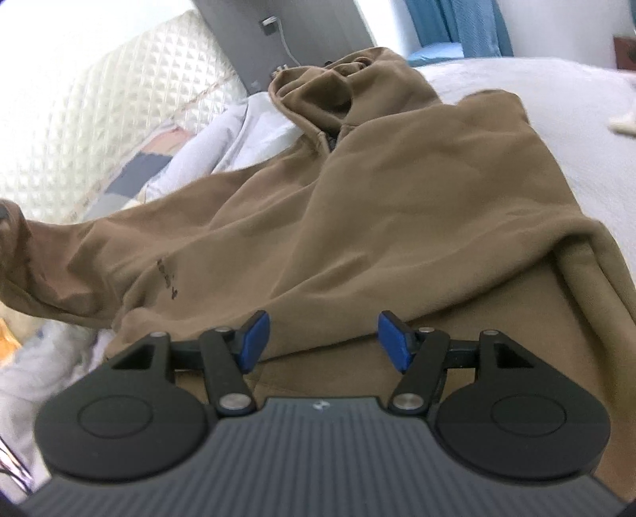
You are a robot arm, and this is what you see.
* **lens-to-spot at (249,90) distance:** 115.8 cm
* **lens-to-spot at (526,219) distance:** 17.9 cm
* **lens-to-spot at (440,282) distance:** 18.4 cm
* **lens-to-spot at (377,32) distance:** 112.4 cm
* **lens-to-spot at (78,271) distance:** 36.7 cm
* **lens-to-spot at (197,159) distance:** 59.7 cm
